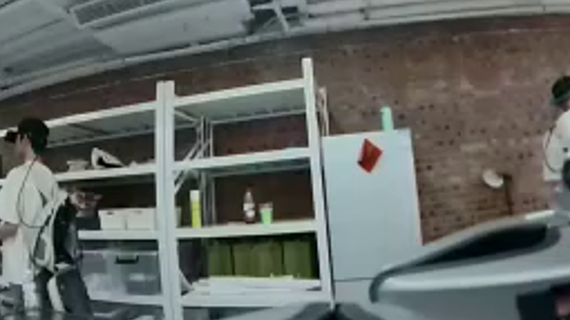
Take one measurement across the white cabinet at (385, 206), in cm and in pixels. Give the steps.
Actual size ≈ 53.6 cm
Opposite edges: (326, 212), (418, 204)
Size in the image = √((418 − 326)² + (212 − 204)²) = 92 px
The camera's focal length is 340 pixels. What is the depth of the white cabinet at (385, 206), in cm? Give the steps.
Distance = focal length × actual size ÷ size in the image = 340 × 53.6 ÷ 92 = 198.1 cm
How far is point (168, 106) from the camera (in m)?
2.15
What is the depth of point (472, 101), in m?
2.58
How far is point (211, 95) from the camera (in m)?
2.14
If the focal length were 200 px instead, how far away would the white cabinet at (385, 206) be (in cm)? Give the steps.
Distance = focal length × actual size ÷ size in the image = 200 × 53.6 ÷ 92 = 116.5 cm
